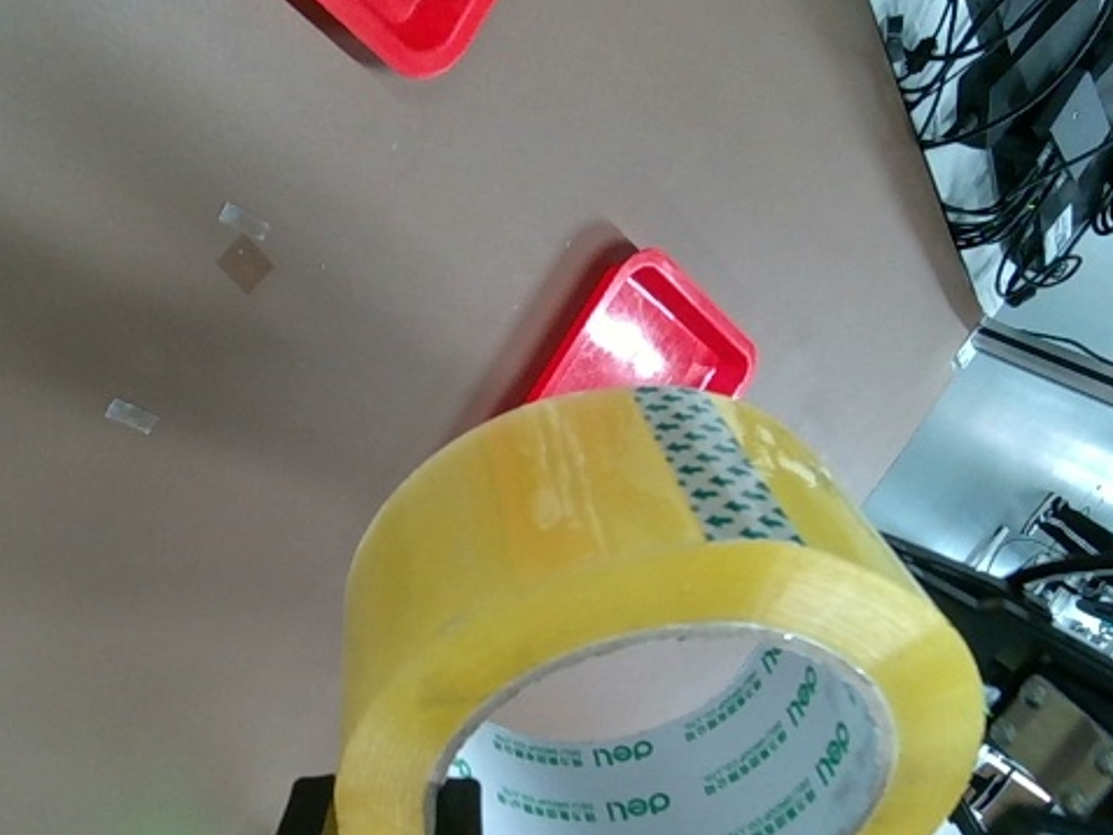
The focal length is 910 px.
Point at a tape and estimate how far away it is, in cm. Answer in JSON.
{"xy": [631, 616], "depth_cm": 12.5}
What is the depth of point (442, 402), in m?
0.69
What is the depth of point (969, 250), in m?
1.10
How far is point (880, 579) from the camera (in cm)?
12.6
